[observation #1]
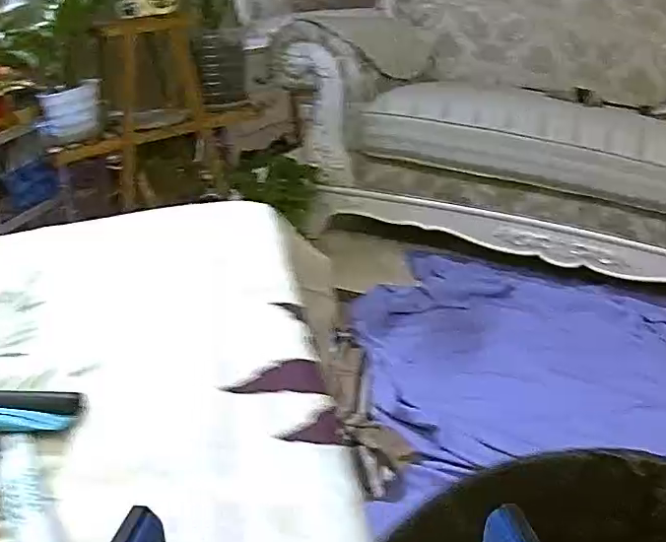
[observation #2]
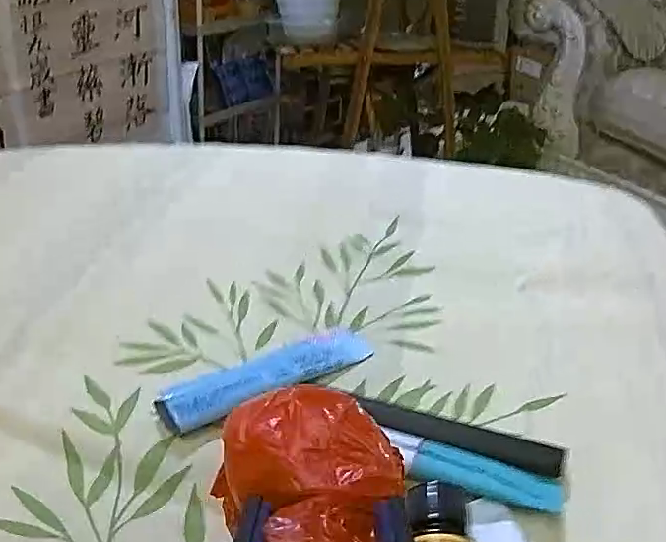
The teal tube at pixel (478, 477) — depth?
0.18 m
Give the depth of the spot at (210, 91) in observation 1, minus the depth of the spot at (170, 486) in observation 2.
1.34 m
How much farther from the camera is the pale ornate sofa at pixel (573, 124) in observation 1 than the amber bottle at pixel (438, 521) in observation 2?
1.36 m
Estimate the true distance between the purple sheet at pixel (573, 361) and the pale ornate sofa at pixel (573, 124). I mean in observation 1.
0.64 m
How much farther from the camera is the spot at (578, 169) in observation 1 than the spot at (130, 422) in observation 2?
1.30 m
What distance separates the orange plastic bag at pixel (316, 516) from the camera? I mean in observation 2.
0.11 m
